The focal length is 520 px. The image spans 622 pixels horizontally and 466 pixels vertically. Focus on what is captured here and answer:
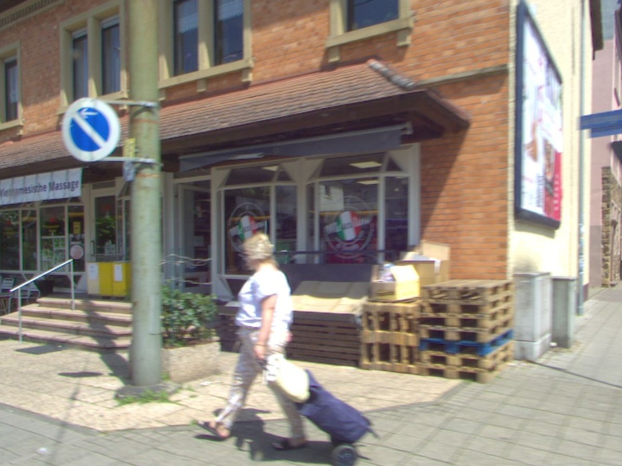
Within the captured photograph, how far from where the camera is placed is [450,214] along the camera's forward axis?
23.6ft

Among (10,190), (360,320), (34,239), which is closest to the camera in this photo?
(360,320)

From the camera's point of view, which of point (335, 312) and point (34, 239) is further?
point (34, 239)

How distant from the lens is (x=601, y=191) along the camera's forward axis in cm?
2175

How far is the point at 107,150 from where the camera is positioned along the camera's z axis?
5421 mm

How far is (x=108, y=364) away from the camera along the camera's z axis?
704 centimetres

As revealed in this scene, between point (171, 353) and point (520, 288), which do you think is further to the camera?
point (520, 288)

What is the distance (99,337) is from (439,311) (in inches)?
216

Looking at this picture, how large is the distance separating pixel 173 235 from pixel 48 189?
242 cm

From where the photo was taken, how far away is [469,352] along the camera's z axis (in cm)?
602

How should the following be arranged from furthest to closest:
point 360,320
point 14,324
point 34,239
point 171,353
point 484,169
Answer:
point 34,239 > point 14,324 > point 484,169 > point 360,320 > point 171,353

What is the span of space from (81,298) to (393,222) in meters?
6.31

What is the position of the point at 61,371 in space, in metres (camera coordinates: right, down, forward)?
(-3.16, 1.70, 6.68)

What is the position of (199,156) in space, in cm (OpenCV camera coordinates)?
(-171, -113, 826)

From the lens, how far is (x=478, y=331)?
5.61 meters

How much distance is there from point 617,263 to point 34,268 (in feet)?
81.1

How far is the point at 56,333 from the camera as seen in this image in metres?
8.94

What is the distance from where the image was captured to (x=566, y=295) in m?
7.47

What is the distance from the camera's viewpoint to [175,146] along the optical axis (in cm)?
819

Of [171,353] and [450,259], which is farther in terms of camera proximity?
[450,259]

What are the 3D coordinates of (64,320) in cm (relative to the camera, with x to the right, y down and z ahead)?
(-439, 152, 946)

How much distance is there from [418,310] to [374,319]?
710 millimetres

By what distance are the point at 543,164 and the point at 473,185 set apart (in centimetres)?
204
